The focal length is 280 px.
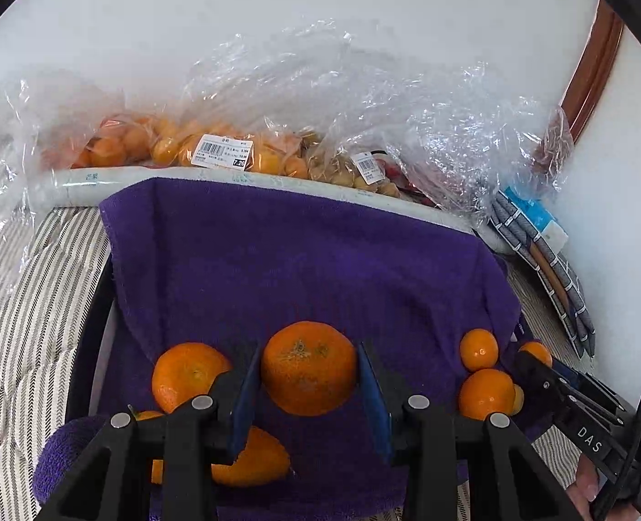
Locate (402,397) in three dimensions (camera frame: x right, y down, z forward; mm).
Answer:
(26, 43, 78)

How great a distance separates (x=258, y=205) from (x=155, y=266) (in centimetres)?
8.7

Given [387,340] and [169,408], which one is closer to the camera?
[169,408]

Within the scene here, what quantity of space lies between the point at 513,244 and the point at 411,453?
36.6cm

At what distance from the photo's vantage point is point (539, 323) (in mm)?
282

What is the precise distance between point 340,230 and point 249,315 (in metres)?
0.104

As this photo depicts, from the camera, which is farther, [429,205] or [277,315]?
[429,205]

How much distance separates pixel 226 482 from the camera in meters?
0.082

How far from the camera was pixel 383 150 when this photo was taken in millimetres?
289

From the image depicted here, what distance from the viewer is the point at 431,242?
0.256 metres

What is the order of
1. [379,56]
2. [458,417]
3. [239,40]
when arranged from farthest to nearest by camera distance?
1. [379,56]
2. [239,40]
3. [458,417]

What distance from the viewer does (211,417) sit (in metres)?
0.067

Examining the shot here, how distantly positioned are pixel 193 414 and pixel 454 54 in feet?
1.269

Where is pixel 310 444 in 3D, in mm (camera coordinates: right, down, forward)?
(-4, 94, 122)

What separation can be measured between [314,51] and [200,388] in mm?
337

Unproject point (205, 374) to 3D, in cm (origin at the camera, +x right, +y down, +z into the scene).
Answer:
(-4.9, 4.8, 10.5)

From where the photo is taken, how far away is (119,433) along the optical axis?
52 mm

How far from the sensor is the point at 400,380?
3.43 inches

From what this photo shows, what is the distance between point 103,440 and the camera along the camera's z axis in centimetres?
4.7

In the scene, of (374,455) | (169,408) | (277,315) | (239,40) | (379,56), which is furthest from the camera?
(379,56)

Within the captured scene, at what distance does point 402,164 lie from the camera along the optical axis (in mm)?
284

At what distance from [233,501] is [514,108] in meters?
0.416
